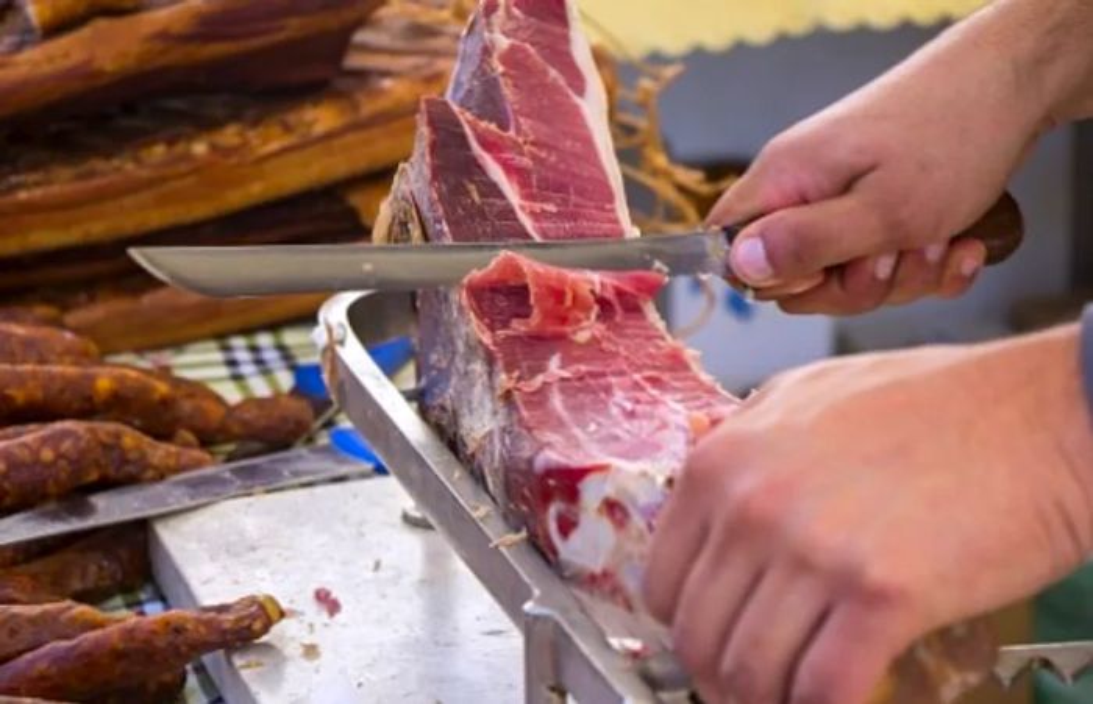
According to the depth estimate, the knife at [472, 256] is 1.19 m from the camera.
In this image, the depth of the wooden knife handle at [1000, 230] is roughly 1.35 m.
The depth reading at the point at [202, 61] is 1.63 m.
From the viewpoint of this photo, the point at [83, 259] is 1.63 m away.
